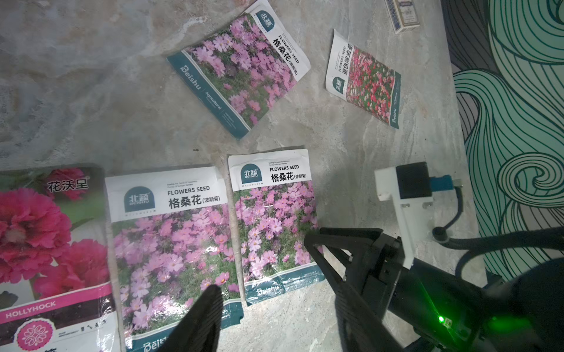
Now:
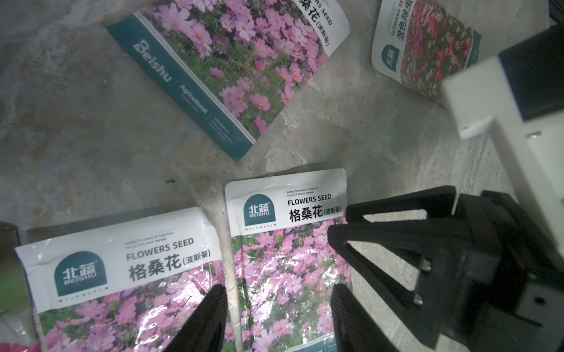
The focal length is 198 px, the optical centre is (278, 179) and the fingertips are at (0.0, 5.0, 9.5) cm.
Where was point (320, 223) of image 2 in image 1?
[292, 184]
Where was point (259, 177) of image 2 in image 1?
[251, 153]
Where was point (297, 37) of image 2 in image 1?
[276, 69]
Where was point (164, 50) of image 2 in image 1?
[197, 71]
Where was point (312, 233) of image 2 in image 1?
[287, 190]
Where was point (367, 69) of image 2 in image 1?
[323, 91]
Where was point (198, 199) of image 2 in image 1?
[212, 163]
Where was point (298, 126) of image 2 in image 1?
[278, 123]
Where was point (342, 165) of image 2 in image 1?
[305, 148]
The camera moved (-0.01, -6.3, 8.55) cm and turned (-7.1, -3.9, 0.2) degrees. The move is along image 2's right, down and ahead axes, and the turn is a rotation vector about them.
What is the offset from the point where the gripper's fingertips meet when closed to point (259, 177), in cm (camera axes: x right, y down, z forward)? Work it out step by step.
In image 1: (251, 153)
Lens distortion: small
With the camera's turn undone = (251, 153) rotated by (7.1, 3.9, -0.2) degrees = (264, 128)
Shift in y = 128 − 177 = -49 px
Pixels from centre = 128 − 179 = -51 px
Depth = (focal length × move down − pixels from centre × move ahead) ÷ shift = (198 × (-6.3) − (-51) × 8.55) ÷ (-49) = (-1247.4 − (-436.05)) ÷ (-49) = -811.35 ÷ (-49) = 16.6 cm
Right of the camera = (x − centre x) × depth ÷ focal length = (259 − 278) × 16.6 ÷ 198 = -1.6 cm
Down from the camera = (y − centre y) × depth ÷ focal length = (177 − 179) × 16.6 ÷ 198 = -0.2 cm
From the fingertips = (right, down, depth) − fingertips = (-1.6, -0.2, 16.6) − (0.0, 5.0, 9.5) = (-1.6, -5.2, 7.1) cm
Between the fingers? no
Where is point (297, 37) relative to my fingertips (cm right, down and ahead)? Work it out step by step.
In image 1: (276, 69)
Lens distortion: small
With the camera's turn undone = (276, 69) rotated by (7.1, 3.9, -0.2) degrees = (289, 34)
Shift in x = 289 − 297 = -8 px, too small to triangulate
Depth ≈ 17.5 cm
Right of the camera ≈ 1.7 cm
Down from the camera ≈ -11.8 cm
From the fingertips = (right, down, depth) − fingertips = (1.7, -11.8, 17.5) − (0.0, 5.0, 9.5) = (1.7, -16.8, 8.0) cm
Between the fingers? no
